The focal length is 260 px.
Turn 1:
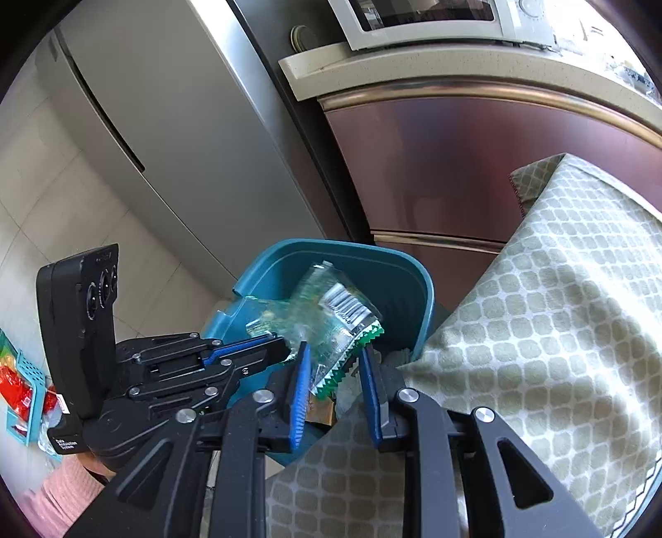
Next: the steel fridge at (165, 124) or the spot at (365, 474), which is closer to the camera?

It looks like the spot at (365, 474) is nearer.

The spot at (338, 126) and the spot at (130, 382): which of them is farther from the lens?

Looks like the spot at (338, 126).

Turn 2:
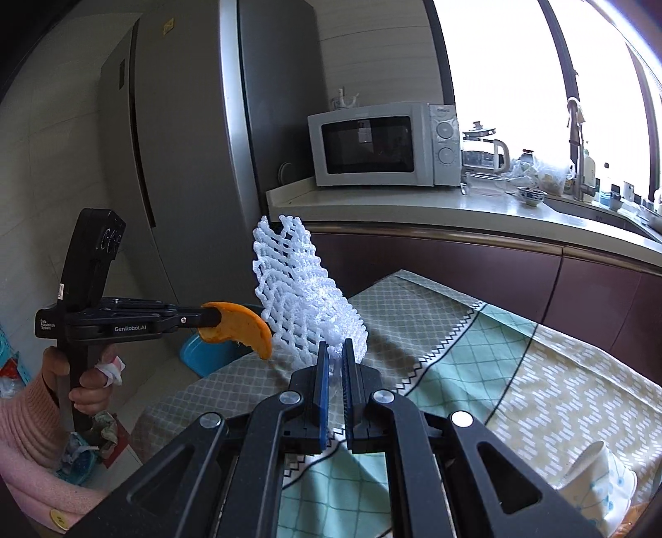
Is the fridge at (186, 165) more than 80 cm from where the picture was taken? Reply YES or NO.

NO

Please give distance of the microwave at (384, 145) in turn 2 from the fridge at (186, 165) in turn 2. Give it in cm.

Roughly 56.6 cm in a straight line.

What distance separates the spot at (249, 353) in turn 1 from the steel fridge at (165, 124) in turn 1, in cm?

Best guess: 50.7 cm.

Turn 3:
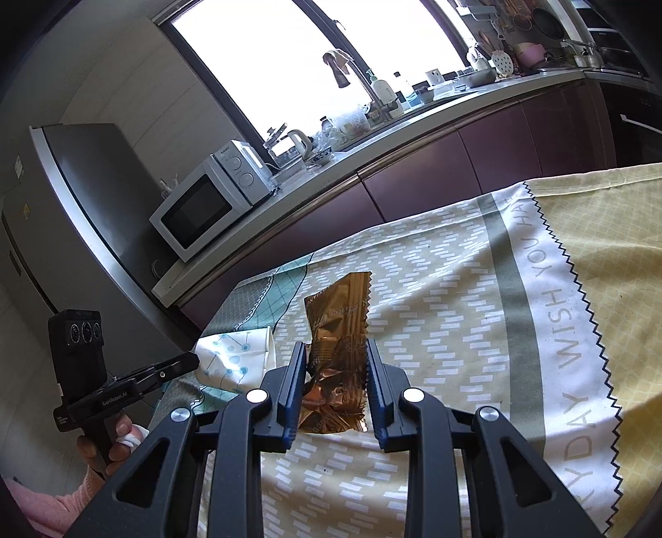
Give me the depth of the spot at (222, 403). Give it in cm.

26.9 cm from the camera.

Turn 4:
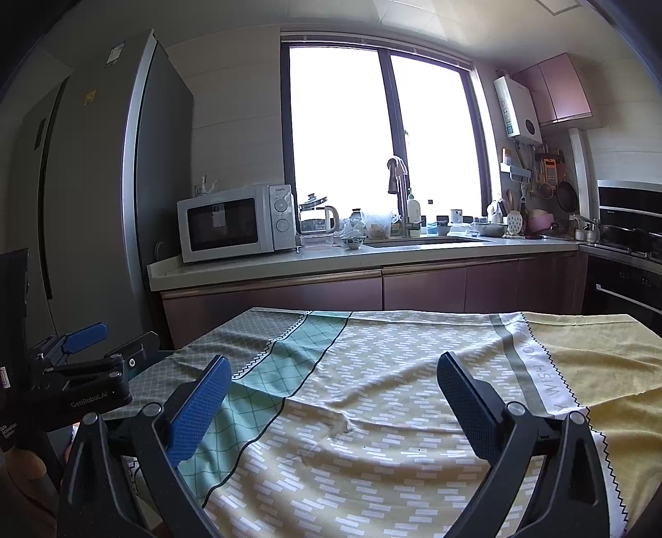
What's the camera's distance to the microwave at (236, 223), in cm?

I'd say 86.6 cm.

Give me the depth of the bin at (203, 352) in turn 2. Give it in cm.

About 42.2 cm from the camera.

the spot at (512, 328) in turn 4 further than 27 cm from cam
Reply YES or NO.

YES

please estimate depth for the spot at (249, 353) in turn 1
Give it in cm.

16.3 cm or so.

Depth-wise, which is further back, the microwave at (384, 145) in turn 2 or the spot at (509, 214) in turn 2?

The microwave at (384, 145) in turn 2, by depth.

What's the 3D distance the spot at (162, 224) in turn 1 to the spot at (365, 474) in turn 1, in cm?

Straight line: 102.8 cm.

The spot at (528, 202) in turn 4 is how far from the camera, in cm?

Estimated at 142.7 cm.

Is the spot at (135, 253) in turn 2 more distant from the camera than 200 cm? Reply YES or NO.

NO

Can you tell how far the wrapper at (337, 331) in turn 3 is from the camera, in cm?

Estimated at 11.0 cm.

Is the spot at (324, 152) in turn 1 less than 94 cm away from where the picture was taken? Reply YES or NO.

YES

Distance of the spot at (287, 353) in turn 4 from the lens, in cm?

The spot at (287, 353) in turn 4 sits about 36.9 cm away.

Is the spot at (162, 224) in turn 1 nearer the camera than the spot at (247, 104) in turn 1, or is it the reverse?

It's the spot at (247, 104) in turn 1.

